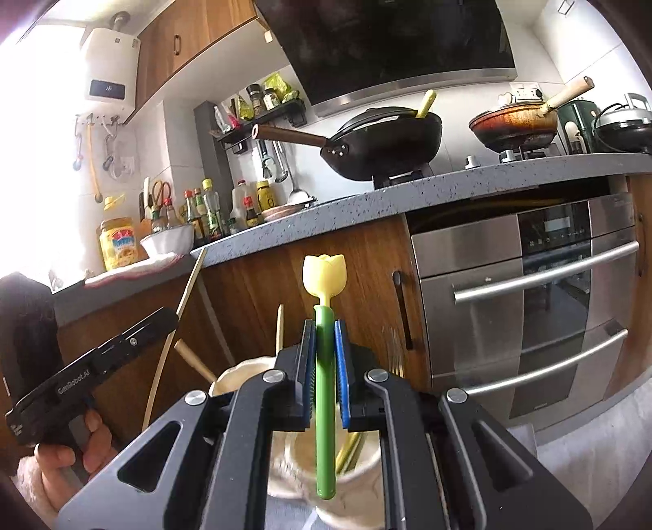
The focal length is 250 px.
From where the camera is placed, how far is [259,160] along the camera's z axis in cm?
99.7

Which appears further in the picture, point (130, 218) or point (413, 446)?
point (130, 218)

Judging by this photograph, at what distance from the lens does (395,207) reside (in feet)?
1.190

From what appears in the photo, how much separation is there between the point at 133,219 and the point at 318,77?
0.918 meters

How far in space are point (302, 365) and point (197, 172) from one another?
1.161 meters

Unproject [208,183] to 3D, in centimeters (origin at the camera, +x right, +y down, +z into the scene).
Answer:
(-41.1, -30.1, 80.2)

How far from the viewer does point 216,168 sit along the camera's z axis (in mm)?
1013

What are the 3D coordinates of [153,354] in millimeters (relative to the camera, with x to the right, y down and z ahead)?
(-338, 172, 393)

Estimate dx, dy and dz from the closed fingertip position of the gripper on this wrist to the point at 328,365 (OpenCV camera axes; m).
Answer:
(0.002, 0.010, -0.017)

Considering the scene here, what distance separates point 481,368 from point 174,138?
4.349ft

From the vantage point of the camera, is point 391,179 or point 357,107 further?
point 357,107

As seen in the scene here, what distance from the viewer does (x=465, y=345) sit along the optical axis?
40.6 cm

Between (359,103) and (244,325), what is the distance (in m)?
0.889

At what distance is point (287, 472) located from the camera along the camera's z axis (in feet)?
0.495

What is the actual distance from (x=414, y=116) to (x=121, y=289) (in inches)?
27.79

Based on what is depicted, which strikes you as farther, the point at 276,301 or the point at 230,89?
the point at 230,89

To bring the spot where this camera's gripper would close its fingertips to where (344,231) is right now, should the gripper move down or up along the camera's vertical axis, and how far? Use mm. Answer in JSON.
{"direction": "up", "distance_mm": 98}

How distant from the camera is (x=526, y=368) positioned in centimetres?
37.1

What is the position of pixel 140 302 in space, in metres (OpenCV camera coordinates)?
(-0.358, 0.068, 0.394)

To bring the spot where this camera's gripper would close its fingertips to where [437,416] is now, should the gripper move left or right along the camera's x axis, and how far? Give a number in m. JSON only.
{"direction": "right", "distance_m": 0.035}

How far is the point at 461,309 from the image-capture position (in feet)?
1.292

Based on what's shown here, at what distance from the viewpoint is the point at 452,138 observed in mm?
789

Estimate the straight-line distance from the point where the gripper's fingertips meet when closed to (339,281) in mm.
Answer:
32

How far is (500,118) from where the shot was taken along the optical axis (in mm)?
449

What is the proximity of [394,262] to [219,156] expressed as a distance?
992 millimetres

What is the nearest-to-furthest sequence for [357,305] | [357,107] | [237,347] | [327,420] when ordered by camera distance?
[327,420] → [357,305] → [237,347] → [357,107]

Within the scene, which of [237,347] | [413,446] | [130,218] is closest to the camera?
[413,446]
